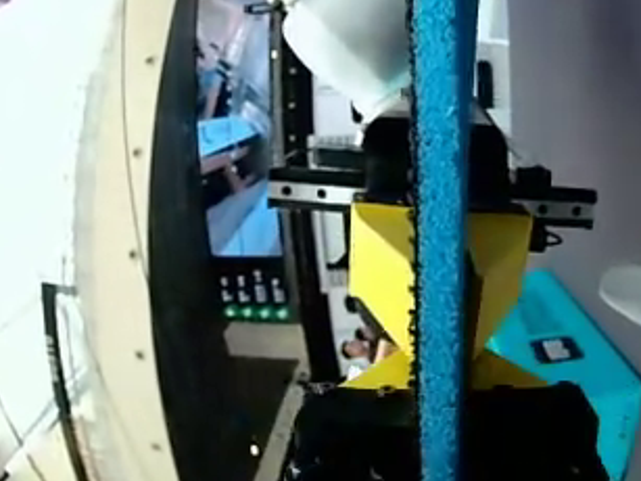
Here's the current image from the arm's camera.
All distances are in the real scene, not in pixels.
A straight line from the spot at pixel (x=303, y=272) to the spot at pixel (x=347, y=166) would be 26.2 ft long.
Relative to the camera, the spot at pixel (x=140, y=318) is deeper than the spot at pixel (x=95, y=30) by 3.5 ft.
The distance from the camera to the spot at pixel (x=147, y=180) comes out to 19.9 ft.
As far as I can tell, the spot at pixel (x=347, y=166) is 0.6 ft from the camera.
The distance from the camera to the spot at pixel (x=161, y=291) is 21.6 ft.
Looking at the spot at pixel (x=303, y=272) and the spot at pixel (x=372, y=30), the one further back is the spot at pixel (x=303, y=272).
